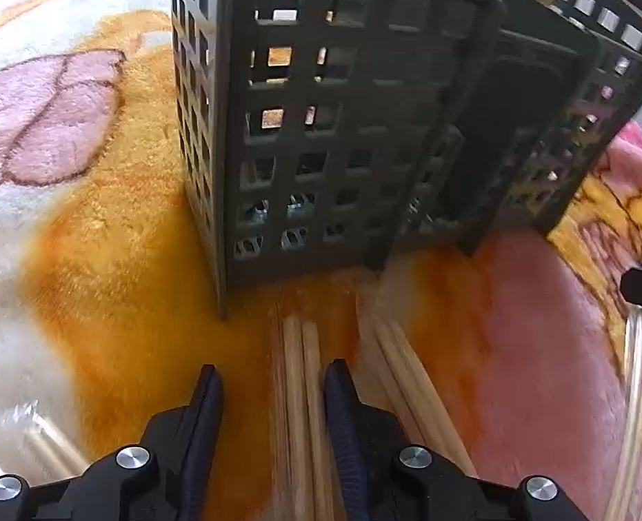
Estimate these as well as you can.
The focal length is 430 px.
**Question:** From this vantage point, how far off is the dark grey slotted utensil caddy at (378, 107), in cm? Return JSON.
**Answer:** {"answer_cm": 9.7}

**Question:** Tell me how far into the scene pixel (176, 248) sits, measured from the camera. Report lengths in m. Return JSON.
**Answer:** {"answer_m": 0.146}

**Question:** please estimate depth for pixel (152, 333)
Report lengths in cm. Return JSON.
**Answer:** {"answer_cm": 12.5}

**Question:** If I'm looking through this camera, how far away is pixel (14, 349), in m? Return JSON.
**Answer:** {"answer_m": 0.108}

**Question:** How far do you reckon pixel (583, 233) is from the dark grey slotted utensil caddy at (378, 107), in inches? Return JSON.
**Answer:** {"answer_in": 7.0}

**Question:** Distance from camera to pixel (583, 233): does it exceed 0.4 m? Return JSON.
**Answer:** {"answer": false}

